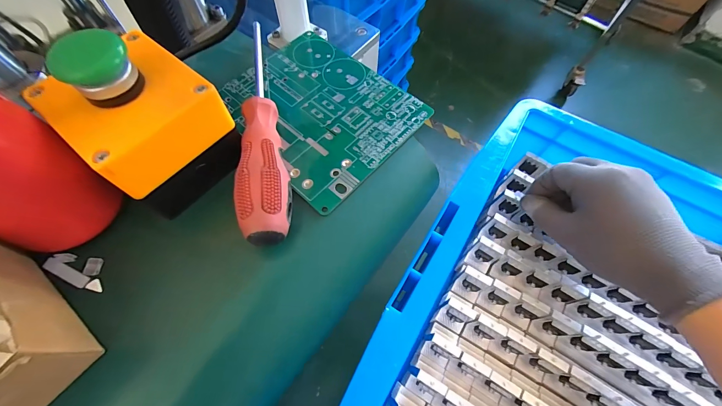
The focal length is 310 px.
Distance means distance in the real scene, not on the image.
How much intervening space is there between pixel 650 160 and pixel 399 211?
0.853 feet

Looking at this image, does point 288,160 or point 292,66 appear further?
point 292,66

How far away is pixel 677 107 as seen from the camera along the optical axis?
1.544 meters

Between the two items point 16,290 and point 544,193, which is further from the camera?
point 544,193

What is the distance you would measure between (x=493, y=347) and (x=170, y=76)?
12.91 inches

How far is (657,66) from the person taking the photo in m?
1.646

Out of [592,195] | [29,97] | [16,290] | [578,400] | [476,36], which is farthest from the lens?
[476,36]

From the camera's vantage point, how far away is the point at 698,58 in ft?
5.338

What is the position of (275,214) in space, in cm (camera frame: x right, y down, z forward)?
(-4.8, 0.6, 17.3)

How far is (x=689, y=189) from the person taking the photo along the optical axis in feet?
0.974

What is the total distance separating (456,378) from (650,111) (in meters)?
2.005

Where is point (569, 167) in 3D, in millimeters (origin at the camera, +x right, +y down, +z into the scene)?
(176, -30, 259)

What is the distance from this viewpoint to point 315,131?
0.231 metres

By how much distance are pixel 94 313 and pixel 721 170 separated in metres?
2.318

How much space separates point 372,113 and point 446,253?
12.9cm

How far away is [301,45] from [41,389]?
27.8 centimetres

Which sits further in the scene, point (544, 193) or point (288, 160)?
point (544, 193)

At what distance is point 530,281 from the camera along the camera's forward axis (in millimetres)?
302

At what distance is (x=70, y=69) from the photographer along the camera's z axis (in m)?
0.143

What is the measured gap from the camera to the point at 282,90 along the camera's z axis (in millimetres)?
249

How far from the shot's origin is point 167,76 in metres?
0.168

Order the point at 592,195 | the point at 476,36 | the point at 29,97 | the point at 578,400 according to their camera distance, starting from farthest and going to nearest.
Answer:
the point at 476,36, the point at 578,400, the point at 592,195, the point at 29,97

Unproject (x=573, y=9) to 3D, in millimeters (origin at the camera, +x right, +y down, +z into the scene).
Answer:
(927, -845, 1345)
